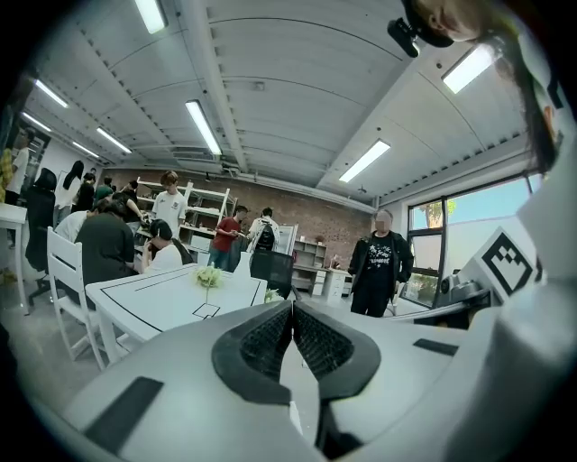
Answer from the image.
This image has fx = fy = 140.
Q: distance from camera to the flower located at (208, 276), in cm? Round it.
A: 56 centimeters
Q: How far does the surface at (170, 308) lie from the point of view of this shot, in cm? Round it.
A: 33 centimeters
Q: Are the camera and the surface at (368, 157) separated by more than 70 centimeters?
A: yes
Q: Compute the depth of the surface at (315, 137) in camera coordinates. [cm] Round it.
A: 192 centimeters
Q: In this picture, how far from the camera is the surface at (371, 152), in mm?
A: 1501 millimeters
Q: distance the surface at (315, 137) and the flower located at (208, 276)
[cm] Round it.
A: 234 centimeters
